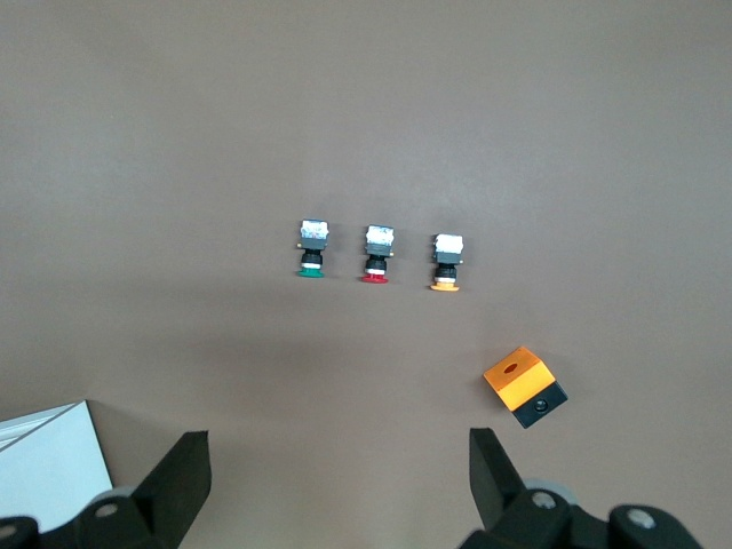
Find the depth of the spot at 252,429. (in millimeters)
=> 658 millimeters
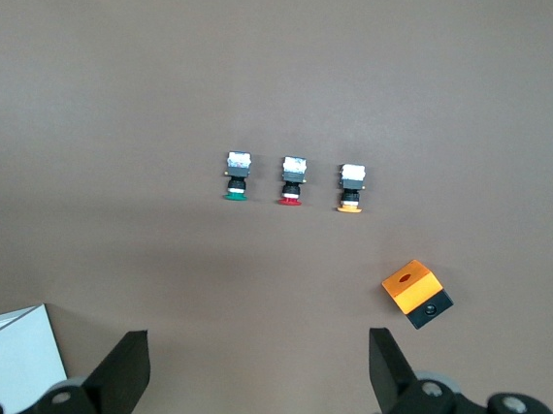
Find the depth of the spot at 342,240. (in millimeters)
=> 641 millimeters
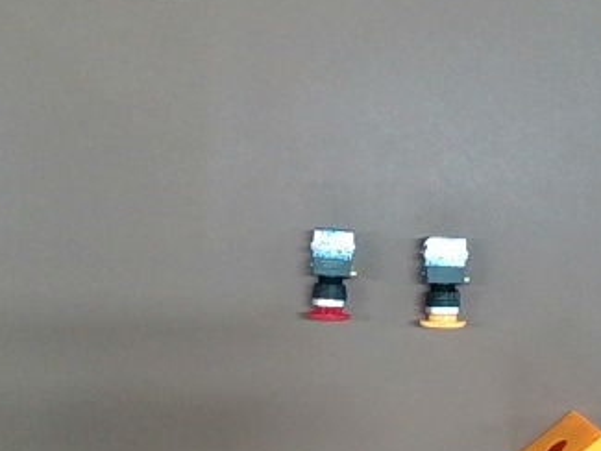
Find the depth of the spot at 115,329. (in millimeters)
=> 633 millimeters
